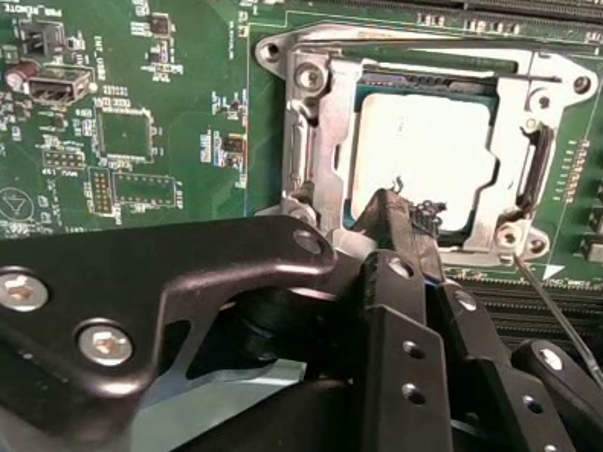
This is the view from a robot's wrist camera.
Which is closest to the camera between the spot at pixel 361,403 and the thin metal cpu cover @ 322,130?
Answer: spot at pixel 361,403
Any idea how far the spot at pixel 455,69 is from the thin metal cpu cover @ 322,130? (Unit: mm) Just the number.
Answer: 43
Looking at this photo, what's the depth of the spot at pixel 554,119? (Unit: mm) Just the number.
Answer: 180
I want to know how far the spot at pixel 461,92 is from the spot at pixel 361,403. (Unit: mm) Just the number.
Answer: 125
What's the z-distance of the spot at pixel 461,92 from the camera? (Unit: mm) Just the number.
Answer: 179
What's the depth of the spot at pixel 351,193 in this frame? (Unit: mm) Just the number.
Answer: 194
